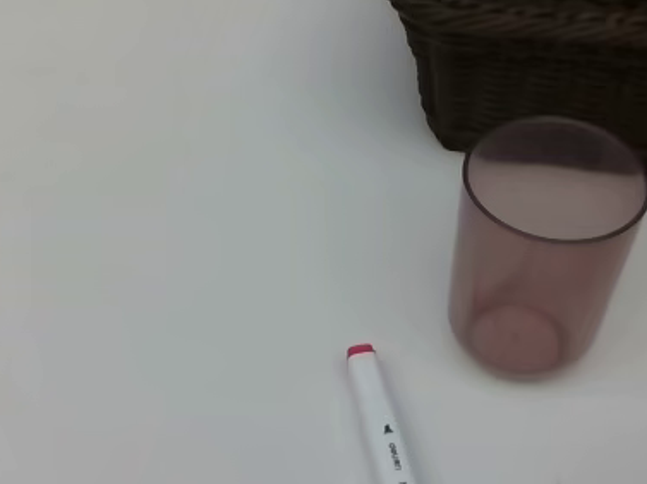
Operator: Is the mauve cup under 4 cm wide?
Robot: Nope
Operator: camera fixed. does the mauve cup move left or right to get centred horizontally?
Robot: Left
